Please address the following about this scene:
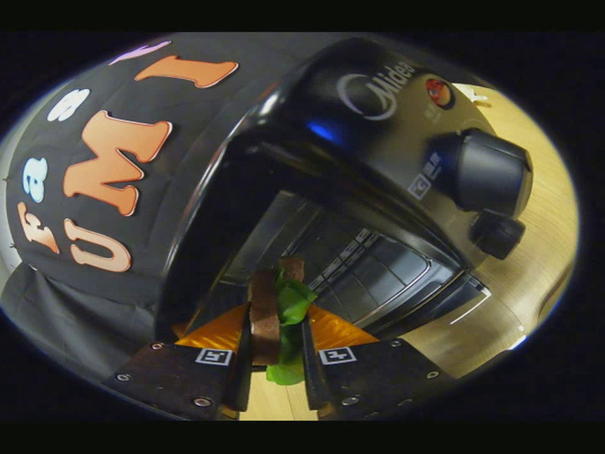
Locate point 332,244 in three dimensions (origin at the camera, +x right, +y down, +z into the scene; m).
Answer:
(0.040, 0.027, 0.275)

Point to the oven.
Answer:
[347,188]

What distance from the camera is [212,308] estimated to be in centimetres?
31.4

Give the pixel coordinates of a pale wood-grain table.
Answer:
[538, 252]

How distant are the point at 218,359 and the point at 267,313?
0.04 metres

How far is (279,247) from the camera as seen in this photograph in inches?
14.51

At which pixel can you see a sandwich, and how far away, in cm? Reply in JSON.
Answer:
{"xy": [271, 315], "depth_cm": 10.2}

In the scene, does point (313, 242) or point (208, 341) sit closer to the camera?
point (208, 341)

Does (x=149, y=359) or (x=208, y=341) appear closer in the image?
(x=149, y=359)

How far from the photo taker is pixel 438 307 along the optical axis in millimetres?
138

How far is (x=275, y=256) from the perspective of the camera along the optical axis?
37.5 centimetres

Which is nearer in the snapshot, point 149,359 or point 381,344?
point 149,359

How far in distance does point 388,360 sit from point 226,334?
0.08 meters

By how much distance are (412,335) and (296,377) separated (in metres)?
0.12

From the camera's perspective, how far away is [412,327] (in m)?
0.15

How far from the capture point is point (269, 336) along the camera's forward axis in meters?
0.10

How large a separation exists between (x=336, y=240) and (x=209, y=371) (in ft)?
0.78

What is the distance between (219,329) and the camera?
0.09 m

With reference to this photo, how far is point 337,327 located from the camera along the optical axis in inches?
3.86

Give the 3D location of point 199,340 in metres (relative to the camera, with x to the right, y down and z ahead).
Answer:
(-0.049, 0.064, 0.078)
